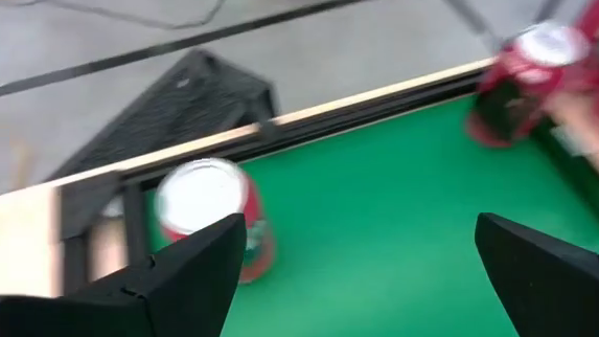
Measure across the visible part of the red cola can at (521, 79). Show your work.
Physical size ≈ 5.8 cm
Edge pixels: (497, 57), (544, 100)
Apparent size = sqrt((544 - 497)^2 + (100 - 57)^2) = 64 px
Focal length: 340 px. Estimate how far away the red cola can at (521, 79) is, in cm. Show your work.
Depth = focal length * physical size / apparent size = 340 * 5.8 / 64 = 30.8 cm
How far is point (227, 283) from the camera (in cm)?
9.2
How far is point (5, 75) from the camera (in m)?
1.590
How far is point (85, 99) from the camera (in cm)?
152.9
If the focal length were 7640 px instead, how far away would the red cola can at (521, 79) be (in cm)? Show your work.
Depth = focal length * physical size / apparent size = 7640 * 5.8 / 64 = 692.4 cm
